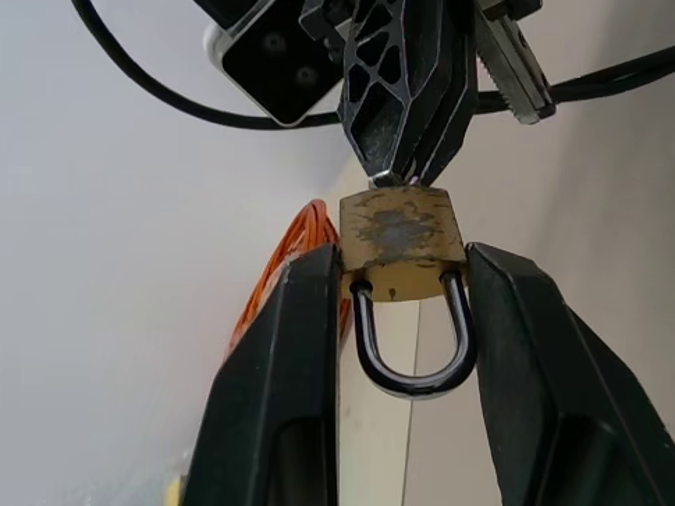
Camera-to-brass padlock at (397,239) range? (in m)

0.108 m

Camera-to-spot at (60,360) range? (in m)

0.653 m

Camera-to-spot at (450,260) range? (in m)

0.105 m

